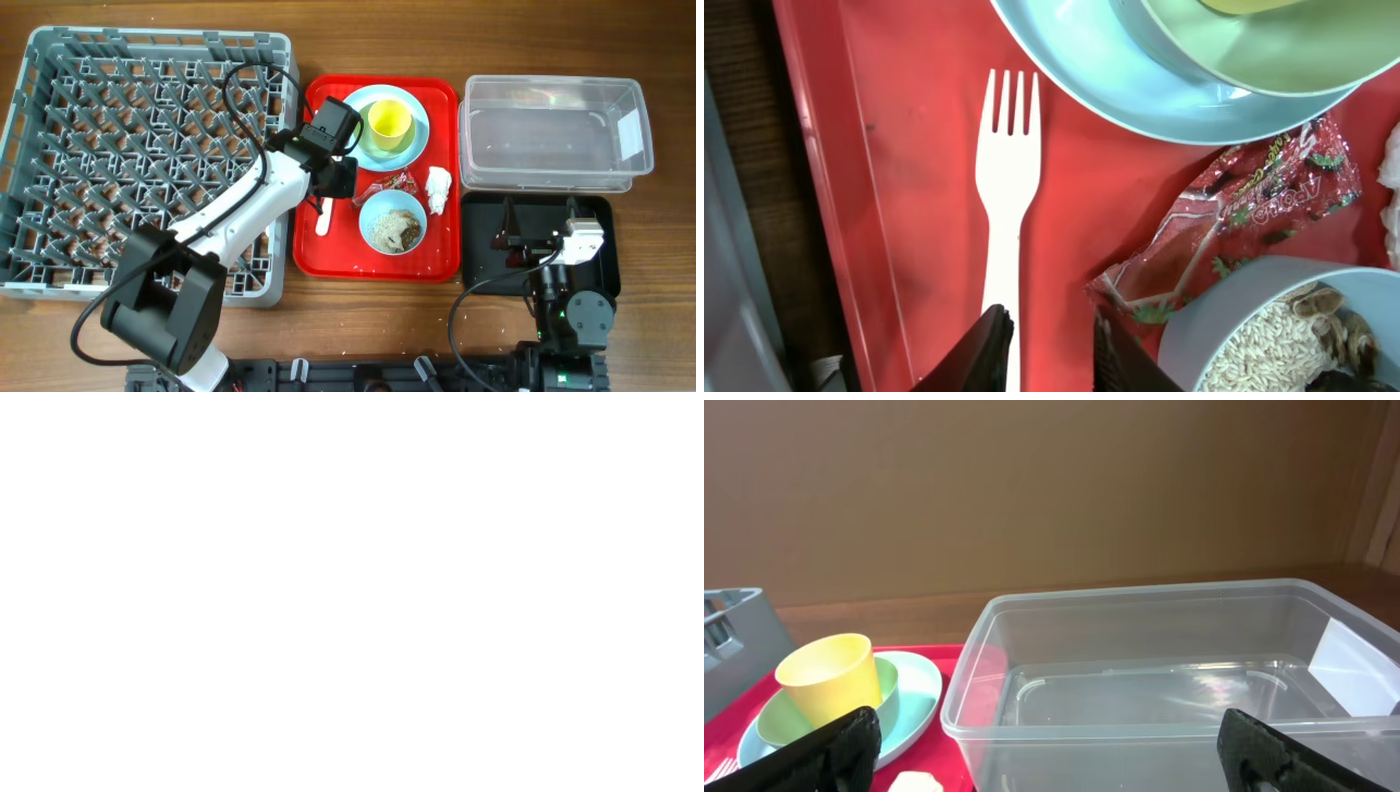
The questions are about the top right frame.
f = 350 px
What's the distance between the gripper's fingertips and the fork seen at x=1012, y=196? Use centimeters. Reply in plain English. The fork seen at x=1012, y=196 is located 6.3 centimetres from the end effector's fingertips.
